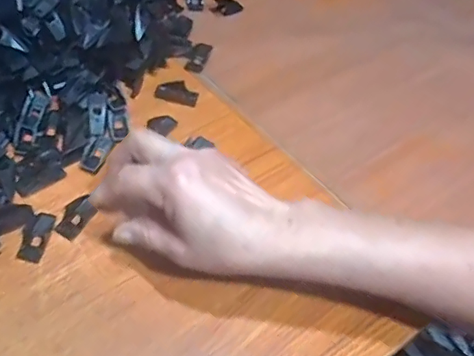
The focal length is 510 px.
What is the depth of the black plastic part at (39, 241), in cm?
39.4
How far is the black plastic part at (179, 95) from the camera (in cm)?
50.0
